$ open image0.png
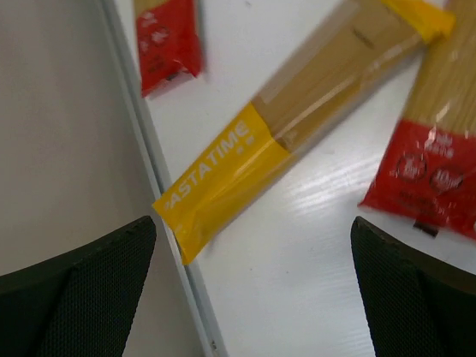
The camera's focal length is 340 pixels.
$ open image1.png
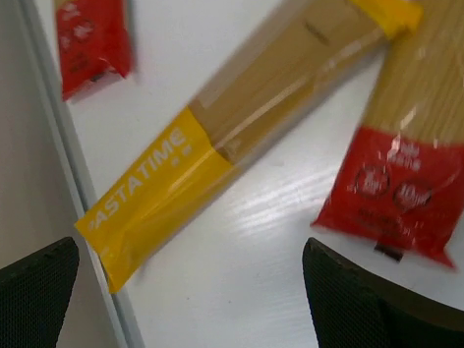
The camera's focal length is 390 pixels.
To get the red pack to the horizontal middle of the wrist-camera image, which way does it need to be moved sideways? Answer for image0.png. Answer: left
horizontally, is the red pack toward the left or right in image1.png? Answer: right
